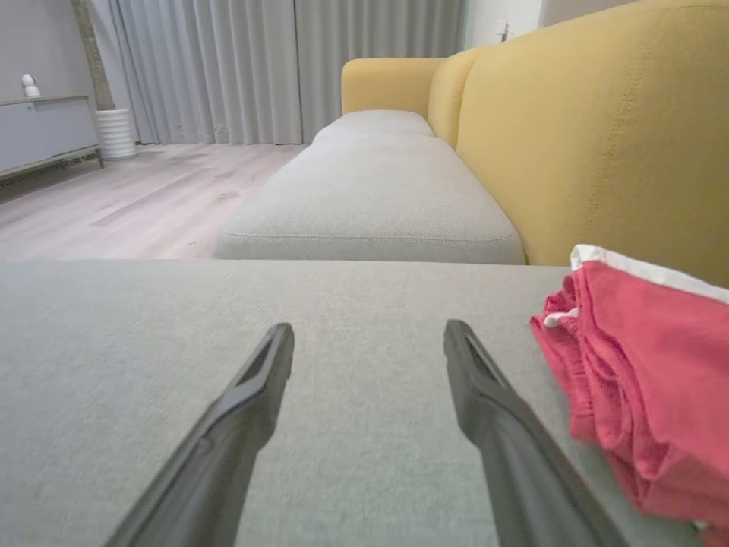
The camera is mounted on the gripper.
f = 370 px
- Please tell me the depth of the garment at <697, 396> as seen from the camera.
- 17.2 cm from the camera.
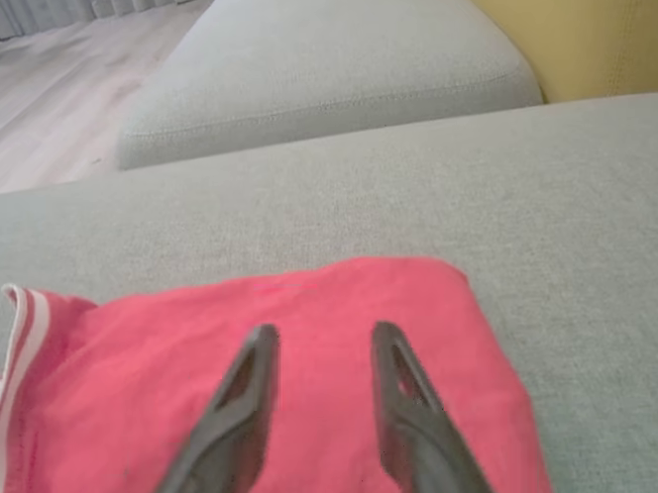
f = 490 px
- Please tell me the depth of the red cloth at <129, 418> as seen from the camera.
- 16.7 cm from the camera.
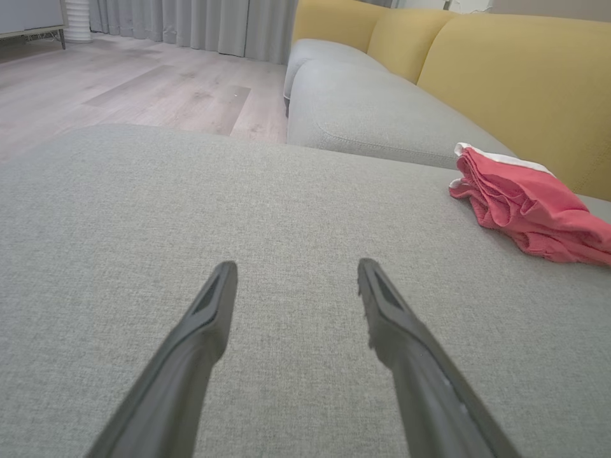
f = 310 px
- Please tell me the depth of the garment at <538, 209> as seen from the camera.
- 28.5 cm from the camera.
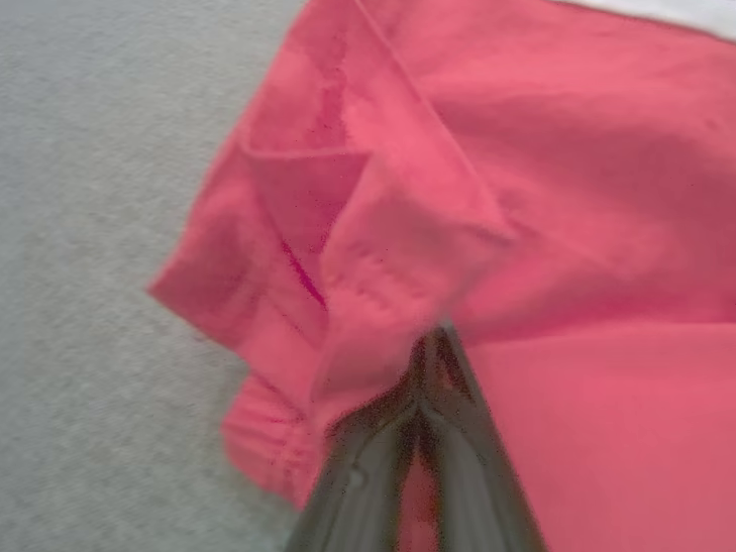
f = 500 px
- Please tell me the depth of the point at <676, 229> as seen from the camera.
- 9.7 cm from the camera.
